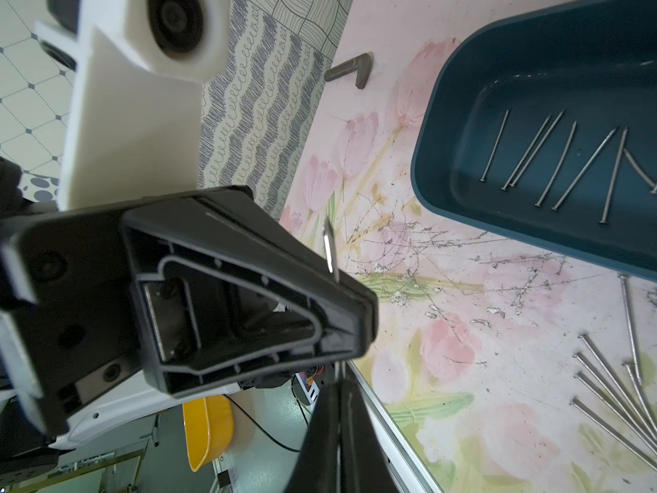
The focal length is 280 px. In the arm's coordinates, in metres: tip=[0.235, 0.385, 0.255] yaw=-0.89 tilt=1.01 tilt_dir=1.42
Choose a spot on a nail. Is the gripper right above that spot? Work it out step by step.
Nail: pixel (612, 132)
Where the gripper would land: (530, 341)
Error right in the picture ≈ 0.079 m
Error up in the picture ≈ 0.158 m
Picture right, in the arm's axes = (cos(yaw), sin(yaw)) = (cos(-0.89), sin(-0.89)) = (0.629, -0.777)
Picture up, in the arm's axes = (-sin(yaw), cos(yaw)) = (0.777, 0.629)
Move = error right × picture right + error up × picture up = 0.079 × (0.629, -0.777) + 0.158 × (0.777, 0.629) = (0.172, 0.038) m
New position = tip + move = (0.235, 0.385) + (0.172, 0.038) = (0.407, 0.423) m
Length of the move = √(0.172² + 0.038²) = 0.176 m
Lined up (within 0.02 m)? 0.176 ≥ 0.02, so no
